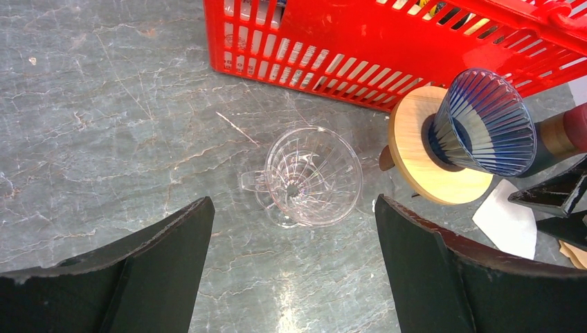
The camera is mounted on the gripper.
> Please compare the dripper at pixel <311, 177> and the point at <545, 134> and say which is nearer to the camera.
dripper at pixel <311, 177>
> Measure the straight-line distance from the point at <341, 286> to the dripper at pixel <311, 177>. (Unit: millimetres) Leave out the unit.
138
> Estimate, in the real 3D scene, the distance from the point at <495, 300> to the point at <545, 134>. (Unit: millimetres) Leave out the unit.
509
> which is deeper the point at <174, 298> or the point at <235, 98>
point at <235, 98>
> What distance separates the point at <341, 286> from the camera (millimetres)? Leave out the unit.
363
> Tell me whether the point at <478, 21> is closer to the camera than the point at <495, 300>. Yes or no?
No
